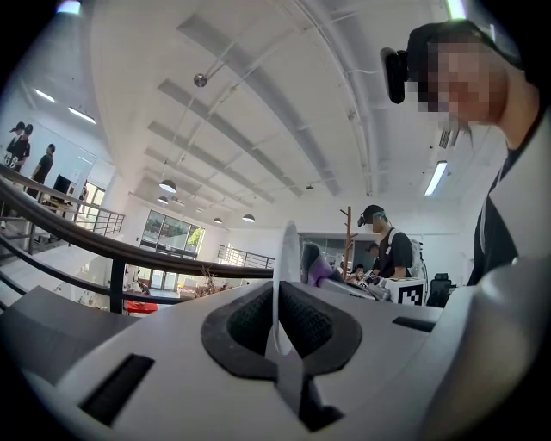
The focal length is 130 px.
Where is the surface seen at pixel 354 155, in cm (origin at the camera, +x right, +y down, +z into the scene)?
(192.4, -152.4, 273.9)

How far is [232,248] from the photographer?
6.87 m

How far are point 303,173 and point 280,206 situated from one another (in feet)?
7.14

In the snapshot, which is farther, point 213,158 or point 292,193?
point 292,193

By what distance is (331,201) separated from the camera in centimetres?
455.7

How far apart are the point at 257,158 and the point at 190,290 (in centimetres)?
742.2

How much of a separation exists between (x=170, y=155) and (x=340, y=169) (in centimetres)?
585.5

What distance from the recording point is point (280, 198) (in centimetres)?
608.0

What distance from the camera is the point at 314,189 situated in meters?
4.95

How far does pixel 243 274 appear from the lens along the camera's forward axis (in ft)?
2.76

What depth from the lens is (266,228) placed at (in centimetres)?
604.7

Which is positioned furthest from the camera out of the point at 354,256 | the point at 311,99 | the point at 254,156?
the point at 354,256

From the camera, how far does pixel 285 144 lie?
3108 mm

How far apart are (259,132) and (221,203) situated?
497.9cm

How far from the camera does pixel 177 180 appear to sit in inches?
206.56

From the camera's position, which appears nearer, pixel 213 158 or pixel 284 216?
pixel 213 158

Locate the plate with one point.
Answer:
(281, 276)

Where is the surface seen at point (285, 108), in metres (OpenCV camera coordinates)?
(0.190, -2.116, 2.104)
